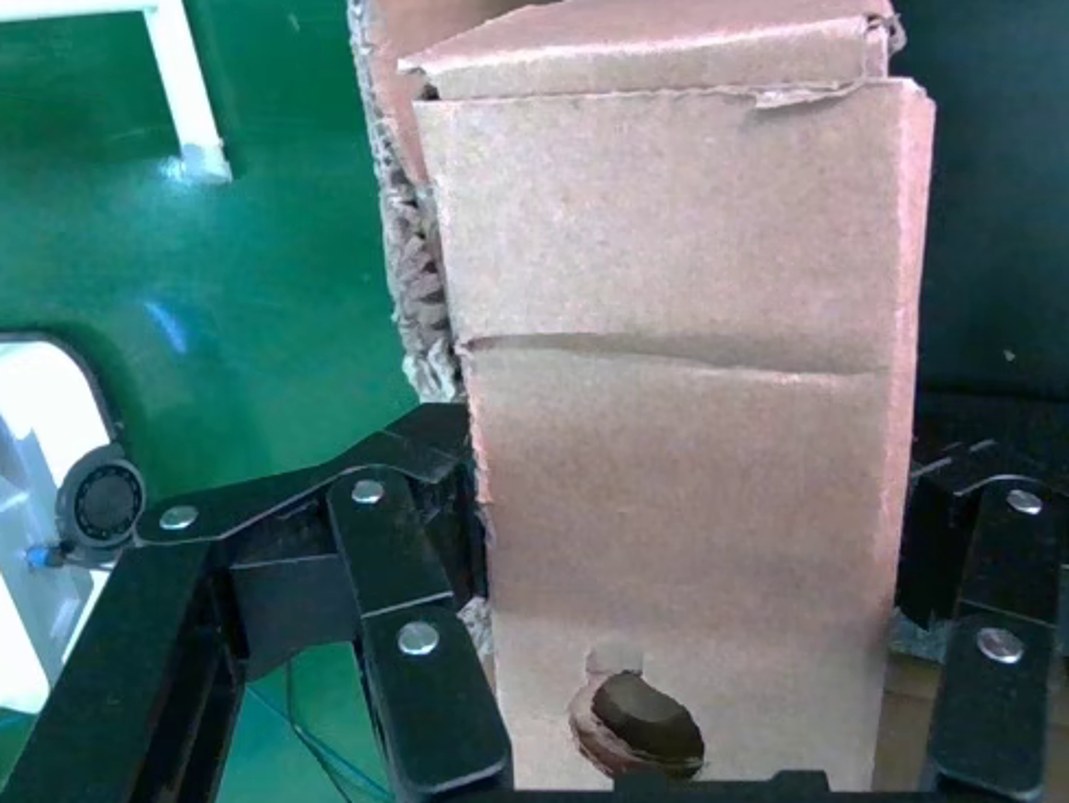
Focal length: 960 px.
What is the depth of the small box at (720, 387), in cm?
13.2
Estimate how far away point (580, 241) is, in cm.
12.2
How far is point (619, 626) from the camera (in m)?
0.141
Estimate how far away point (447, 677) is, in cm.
9.1
